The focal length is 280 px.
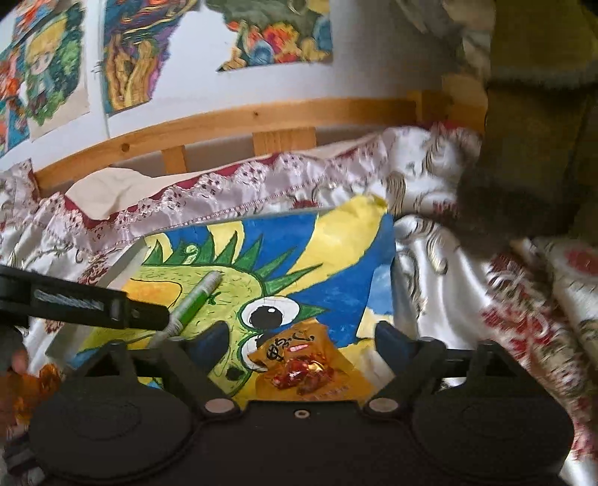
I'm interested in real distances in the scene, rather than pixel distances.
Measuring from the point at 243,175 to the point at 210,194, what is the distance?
0.205 feet

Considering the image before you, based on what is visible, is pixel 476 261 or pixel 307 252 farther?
pixel 307 252

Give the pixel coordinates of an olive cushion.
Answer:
(542, 112)

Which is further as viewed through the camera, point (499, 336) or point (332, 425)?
point (499, 336)

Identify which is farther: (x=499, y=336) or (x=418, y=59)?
(x=418, y=59)

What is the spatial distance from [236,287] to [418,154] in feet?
0.919

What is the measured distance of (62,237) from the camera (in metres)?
0.381

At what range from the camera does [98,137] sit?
0.501 meters

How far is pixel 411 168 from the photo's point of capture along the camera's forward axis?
0.319 m

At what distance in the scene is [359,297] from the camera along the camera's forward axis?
0.795ft

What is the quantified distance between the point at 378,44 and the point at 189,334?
0.626 meters

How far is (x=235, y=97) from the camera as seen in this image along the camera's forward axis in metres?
0.504

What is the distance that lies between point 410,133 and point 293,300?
0.290 m

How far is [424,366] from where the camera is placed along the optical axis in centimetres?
7.2

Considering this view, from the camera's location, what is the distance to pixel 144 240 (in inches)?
15.45

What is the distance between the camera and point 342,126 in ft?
1.615

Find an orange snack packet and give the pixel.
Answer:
(302,365)

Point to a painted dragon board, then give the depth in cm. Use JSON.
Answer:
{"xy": [329, 262], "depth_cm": 30.1}

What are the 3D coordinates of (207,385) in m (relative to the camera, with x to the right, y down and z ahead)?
(-0.024, 0.032, 0.063)

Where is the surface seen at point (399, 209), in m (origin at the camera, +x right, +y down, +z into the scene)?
(0.107, -0.053, 0.294)
